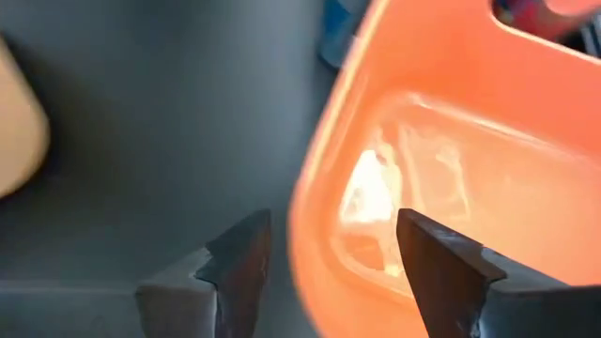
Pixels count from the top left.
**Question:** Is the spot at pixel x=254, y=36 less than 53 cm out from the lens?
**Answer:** Yes

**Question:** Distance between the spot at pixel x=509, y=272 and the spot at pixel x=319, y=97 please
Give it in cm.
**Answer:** The segment joining the spot at pixel x=509, y=272 and the spot at pixel x=319, y=97 has a length of 20.3 cm.

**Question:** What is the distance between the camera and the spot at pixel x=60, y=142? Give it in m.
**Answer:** From the lens, the spot at pixel x=60, y=142 is about 0.217 m away.

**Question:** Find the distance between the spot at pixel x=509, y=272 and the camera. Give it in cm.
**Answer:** The spot at pixel x=509, y=272 sits 6.2 cm from the camera.

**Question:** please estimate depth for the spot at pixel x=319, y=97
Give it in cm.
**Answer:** The camera sees the spot at pixel x=319, y=97 at a depth of 24.6 cm.

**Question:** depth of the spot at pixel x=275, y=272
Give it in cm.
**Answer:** The spot at pixel x=275, y=272 is at a depth of 21.8 cm.

